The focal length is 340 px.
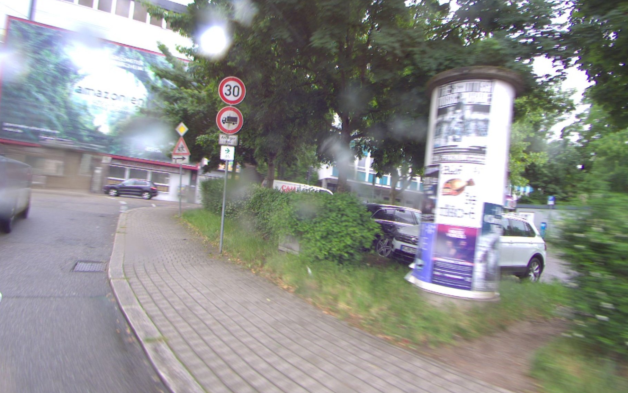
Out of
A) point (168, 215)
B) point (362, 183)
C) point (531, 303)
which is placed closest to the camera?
point (531, 303)

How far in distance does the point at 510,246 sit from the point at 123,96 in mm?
33860

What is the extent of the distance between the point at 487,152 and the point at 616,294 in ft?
7.35

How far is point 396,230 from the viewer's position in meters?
7.70

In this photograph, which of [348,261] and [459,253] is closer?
[459,253]

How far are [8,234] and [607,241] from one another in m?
10.2

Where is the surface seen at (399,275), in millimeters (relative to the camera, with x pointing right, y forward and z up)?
(1524, 5992, -1355)

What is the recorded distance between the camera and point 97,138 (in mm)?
30924

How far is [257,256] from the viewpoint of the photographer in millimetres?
7398

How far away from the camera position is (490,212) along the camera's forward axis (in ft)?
15.5

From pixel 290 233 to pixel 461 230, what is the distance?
10.7 ft

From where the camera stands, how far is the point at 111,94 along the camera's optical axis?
103 feet

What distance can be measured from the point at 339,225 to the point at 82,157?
33316 mm

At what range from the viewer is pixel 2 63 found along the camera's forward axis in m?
28.9

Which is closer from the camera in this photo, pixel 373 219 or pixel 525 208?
pixel 373 219

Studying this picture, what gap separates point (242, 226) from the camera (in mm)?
11099

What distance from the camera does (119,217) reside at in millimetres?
12737

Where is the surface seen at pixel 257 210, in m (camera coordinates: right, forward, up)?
(-1.72, 10.36, -0.40)

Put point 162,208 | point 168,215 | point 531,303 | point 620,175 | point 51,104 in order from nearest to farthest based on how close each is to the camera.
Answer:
point 531,303 → point 168,215 → point 162,208 → point 620,175 → point 51,104

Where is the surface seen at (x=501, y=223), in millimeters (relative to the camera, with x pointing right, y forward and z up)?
(2690, 4832, -371)

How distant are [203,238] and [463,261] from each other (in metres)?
7.00

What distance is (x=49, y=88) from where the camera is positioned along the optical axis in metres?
29.9

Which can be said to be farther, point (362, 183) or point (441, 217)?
point (362, 183)
